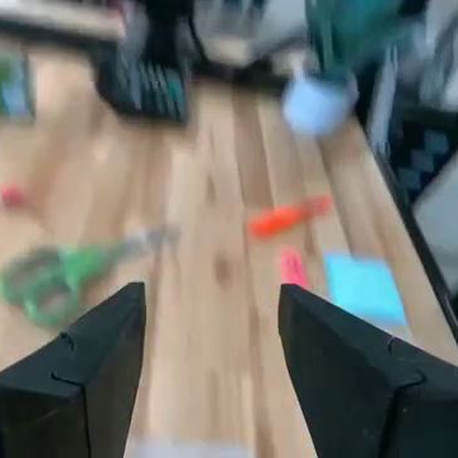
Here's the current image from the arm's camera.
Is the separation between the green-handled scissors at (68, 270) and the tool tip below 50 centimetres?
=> Yep
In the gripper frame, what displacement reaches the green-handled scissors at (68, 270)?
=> Left 11.9 centimetres, down 11.1 centimetres and forward 25.8 centimetres
